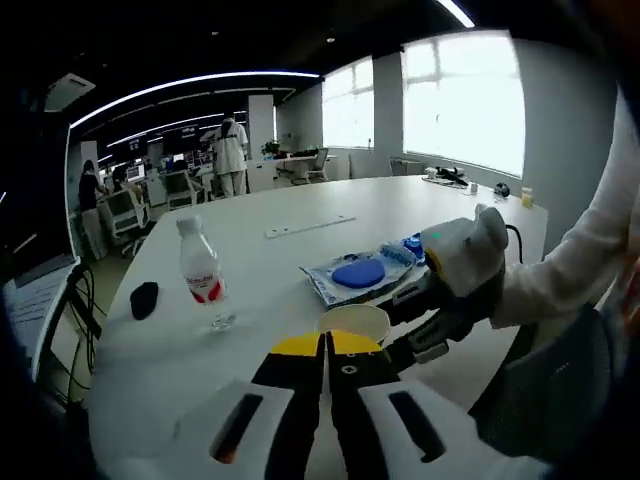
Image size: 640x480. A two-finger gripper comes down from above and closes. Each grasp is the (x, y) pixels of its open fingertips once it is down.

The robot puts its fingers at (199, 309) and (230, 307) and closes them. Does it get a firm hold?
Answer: No

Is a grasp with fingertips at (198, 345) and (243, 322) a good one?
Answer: No

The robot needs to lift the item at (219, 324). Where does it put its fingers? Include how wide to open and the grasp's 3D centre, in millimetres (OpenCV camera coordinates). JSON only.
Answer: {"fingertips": [[203, 333], [247, 313]], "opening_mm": 80, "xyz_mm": [-153, 130, 275]}

